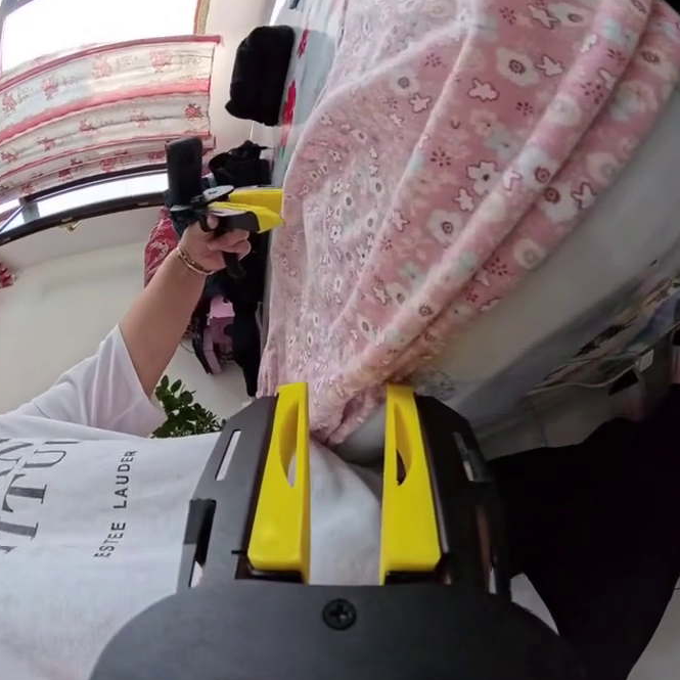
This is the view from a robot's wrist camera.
(1) What's the depth to the spot at pixel (216, 221)?
A) 27.3cm B) 57.0cm
Solution: A
(2) What's the range from the camera to the spot at pixel (416, 503)?
A) 3.9cm B) 6.5cm
Solution: B
(3) Along the viewing direction, how far away is the spot at pixel (489, 626)?
A) 1.4cm B) 3.1cm
Solution: B
(4) Tell me if the spot at pixel (222, 463) is nearer to the camera than 10cm.
A) Yes B) No
Solution: A
